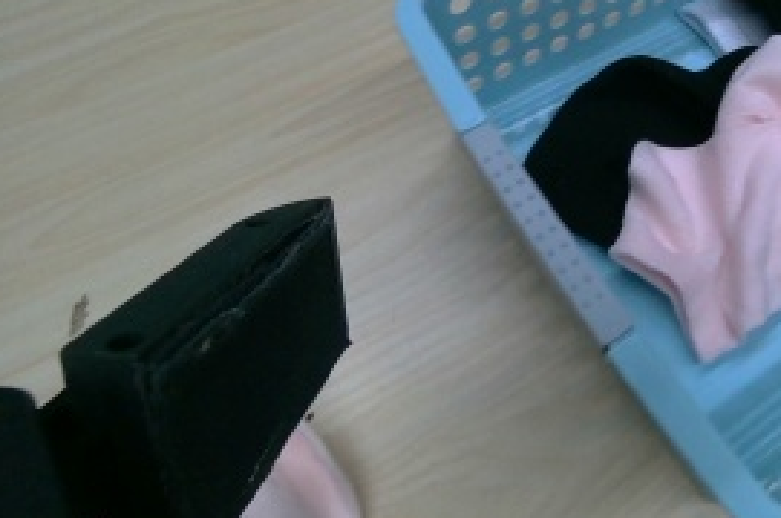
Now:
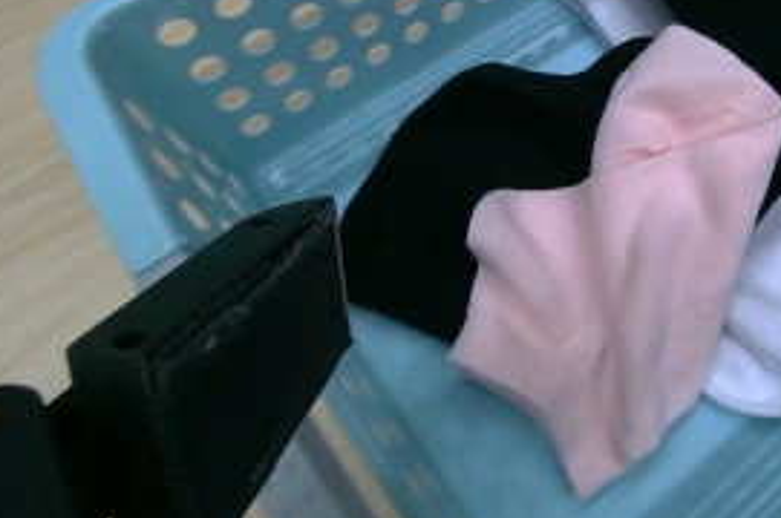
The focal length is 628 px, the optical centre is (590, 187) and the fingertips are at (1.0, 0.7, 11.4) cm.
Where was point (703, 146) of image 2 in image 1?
out of view
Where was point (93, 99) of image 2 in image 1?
[429, 33]
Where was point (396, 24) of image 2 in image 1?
[576, 22]
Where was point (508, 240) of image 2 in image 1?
[656, 171]
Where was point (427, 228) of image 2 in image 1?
[589, 168]
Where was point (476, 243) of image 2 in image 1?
[635, 170]
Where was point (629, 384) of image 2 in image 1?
[743, 278]
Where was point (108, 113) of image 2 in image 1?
[438, 42]
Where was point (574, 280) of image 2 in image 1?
[700, 209]
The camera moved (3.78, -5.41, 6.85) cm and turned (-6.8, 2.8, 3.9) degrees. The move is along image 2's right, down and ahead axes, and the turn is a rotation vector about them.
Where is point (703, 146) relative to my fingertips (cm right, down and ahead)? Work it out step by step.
Same point in image 1: out of view, so can't triangulate
Estimated depth: about 19.2 cm
Right of the camera = (x - centre x) * depth / focal length = (703 - 590) * 19.2 / 628 = 3.5 cm
Down from the camera = (y - centre y) * depth / focal length = (146 - 187) * 19.2 / 628 = -1.3 cm
Offset = (right, down, depth) - fingertips = (3.5, -1.3, 19.2) - (1.0, 0.7, 11.4) = (2.5, -2.0, 7.8) cm
Between the fingers? no
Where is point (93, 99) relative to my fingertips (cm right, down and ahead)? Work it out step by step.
Same point in image 1: (429, 33)
Lens distortion: small
With the camera's turn undone = (429, 33) rotated by (6.8, -2.8, -3.9) degrees = (376, -38)
Shift in x = 376 - 93 = 283 px
Pixels from centre = 376 - 590 = -214 px
Depth = (focal length * move right - pixels from centre * move ahead) / shift = (628 * 3.78 - (-214) * 6.85) / 283 = (2373.84 - (-1465.9)) / 283 = 3839.74 / 283 = 13.6 cm
Right of the camera = (x - centre x) * depth / focal length = (93 - 590) * 13.6 / 628 = -10.8 cm
Down from the camera = (y - centre y) * depth / focal length = (99 - 187) * 13.6 / 628 = -1.9 cm
Offset = (right, down, depth) - fingertips = (-10.8, -1.9, 13.6) - (1.0, 0.7, 11.4) = (-11.8, -2.6, 2.2) cm
Between the fingers? no
